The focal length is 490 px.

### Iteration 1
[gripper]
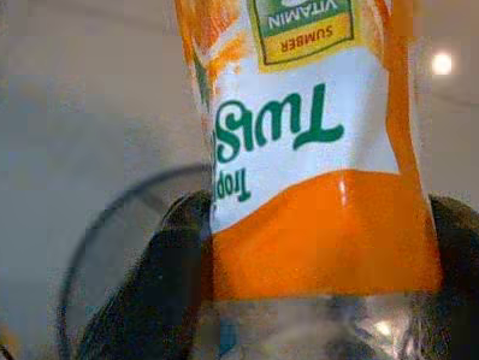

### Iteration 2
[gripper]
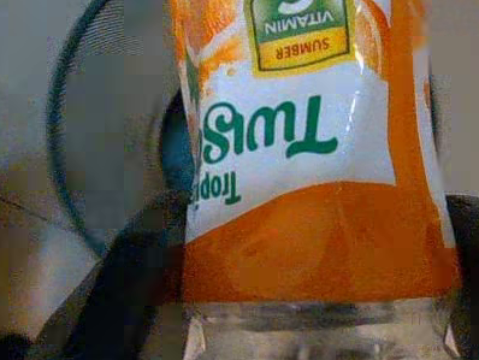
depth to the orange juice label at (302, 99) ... 7.9 centimeters.
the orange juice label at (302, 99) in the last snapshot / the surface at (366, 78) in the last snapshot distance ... 1.1 centimeters.
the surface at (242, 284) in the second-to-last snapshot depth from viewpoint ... 7.6 centimeters.
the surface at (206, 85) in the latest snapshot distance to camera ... 8.7 centimeters.
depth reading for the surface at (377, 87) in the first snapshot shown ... 7.1 centimeters.
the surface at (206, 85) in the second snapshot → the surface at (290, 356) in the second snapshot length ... 4.8 centimeters.
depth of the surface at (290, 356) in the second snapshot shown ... 7.9 centimeters.
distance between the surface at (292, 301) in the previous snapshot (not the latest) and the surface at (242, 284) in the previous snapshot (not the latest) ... 0.8 centimeters.
